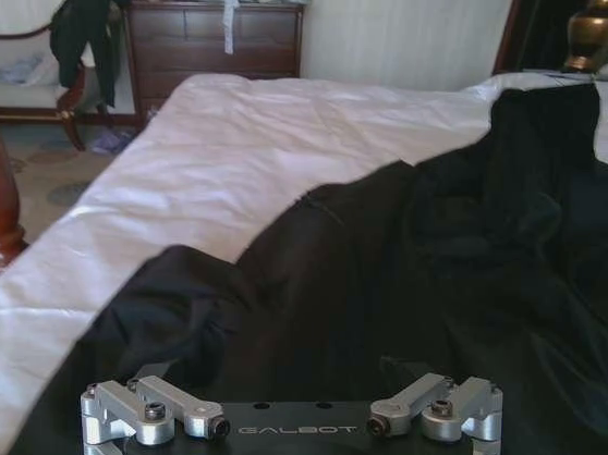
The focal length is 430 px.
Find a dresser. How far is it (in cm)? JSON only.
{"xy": [175, 38], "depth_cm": 279.4}
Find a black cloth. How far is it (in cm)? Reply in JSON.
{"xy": [459, 263], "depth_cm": 43.0}
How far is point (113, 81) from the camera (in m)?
2.65
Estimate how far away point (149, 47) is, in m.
2.83
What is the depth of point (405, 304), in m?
0.34
